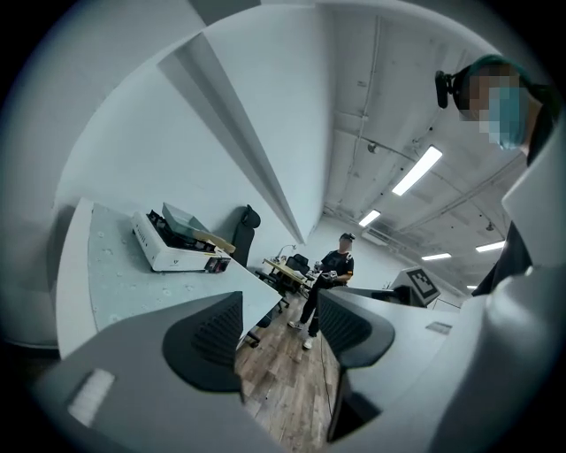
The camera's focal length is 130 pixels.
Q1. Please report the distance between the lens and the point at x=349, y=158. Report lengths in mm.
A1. approximately 2299 millimetres

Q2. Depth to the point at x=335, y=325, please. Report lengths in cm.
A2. approximately 6.7 centimetres

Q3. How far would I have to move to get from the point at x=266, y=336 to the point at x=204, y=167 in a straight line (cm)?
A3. approximately 173.5 centimetres

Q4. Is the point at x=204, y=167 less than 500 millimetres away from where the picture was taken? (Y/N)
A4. N

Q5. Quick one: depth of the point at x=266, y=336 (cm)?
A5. approximately 127.5 centimetres

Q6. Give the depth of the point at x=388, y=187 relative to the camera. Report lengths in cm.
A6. approximately 244.4 centimetres

